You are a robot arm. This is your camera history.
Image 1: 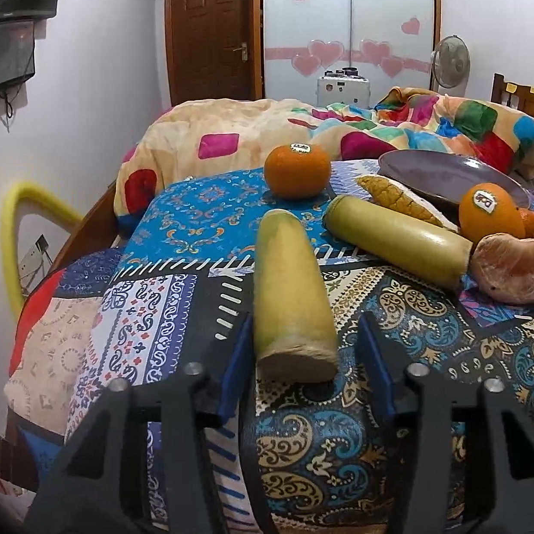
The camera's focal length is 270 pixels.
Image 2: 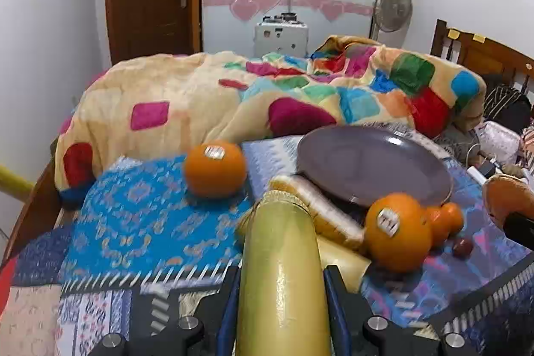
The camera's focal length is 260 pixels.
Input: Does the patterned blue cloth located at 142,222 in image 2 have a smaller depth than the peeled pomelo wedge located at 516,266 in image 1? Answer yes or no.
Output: No
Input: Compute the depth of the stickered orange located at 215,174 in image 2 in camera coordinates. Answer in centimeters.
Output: 24 cm
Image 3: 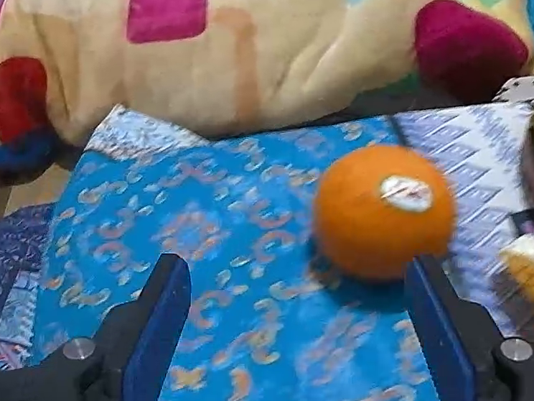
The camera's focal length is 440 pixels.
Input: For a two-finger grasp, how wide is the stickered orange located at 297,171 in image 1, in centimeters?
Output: 6 cm
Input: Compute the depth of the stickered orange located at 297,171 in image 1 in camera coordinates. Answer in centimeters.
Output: 23 cm
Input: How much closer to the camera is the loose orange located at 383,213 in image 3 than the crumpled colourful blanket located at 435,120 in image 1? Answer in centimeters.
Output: 60 cm
